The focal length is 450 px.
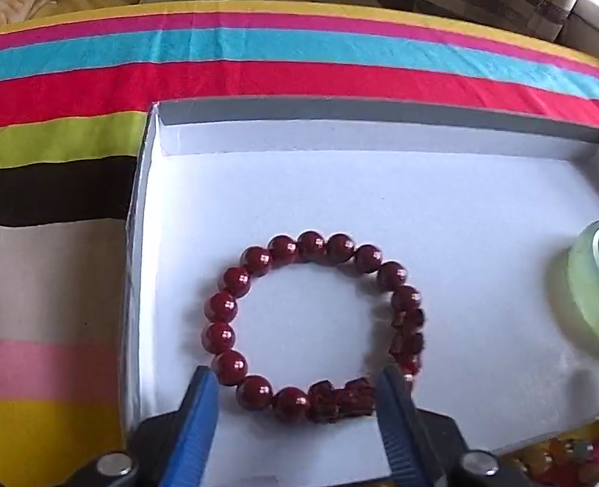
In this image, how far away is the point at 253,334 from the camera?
0.506 feet

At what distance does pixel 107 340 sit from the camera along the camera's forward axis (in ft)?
0.488

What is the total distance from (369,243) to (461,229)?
2.24 inches

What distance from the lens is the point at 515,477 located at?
6.7 centimetres

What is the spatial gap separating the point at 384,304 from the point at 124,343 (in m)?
0.097

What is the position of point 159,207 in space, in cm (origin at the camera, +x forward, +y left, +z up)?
(18.6, 5.9, 1.5)

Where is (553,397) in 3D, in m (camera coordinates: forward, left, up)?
(0.150, -0.100, -0.059)

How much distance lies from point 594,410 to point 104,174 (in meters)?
0.245

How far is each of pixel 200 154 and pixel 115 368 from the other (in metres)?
0.112

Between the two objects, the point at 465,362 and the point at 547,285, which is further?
the point at 547,285

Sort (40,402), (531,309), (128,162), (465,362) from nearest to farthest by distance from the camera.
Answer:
(40,402) → (465,362) → (531,309) → (128,162)

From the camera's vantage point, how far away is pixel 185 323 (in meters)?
0.153

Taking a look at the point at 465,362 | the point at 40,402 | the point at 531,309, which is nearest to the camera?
the point at 40,402

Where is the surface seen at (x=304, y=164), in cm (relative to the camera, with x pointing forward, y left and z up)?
(21.9, -0.3, 3.9)

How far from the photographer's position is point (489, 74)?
0.352 metres

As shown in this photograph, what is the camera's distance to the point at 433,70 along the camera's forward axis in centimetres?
33.5

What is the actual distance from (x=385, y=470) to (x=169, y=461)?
7.9 cm

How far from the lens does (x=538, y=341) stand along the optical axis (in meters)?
0.167

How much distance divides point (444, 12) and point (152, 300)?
84.1cm

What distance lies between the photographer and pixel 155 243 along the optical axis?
173 millimetres

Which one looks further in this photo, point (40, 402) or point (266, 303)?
point (266, 303)

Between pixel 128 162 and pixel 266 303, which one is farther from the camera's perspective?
pixel 128 162

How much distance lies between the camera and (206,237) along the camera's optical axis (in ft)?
0.593
